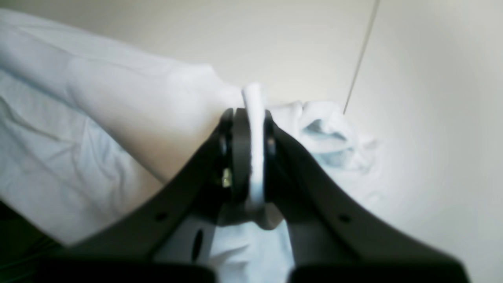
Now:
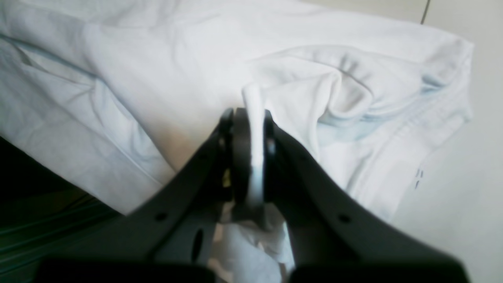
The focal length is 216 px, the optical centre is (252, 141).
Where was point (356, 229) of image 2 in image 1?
on the gripper
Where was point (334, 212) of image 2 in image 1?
on the gripper
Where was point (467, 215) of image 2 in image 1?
hidden
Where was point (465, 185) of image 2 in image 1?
hidden
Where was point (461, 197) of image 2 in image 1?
hidden
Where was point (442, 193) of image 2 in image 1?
hidden
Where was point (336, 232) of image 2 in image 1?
on the gripper
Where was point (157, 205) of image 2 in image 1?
on the gripper
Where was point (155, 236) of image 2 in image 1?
on the gripper
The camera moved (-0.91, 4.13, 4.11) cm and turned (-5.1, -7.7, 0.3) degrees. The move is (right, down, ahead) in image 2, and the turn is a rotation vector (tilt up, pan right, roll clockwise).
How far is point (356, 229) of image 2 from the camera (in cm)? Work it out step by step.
Same point in image 1: it moves with the camera, so can't triangulate
Depth by eye ≈ 5.3 cm
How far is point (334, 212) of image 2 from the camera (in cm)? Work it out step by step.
Same point in image 1: it moves with the camera, so can't triangulate
Depth by eye ≈ 5.8 cm
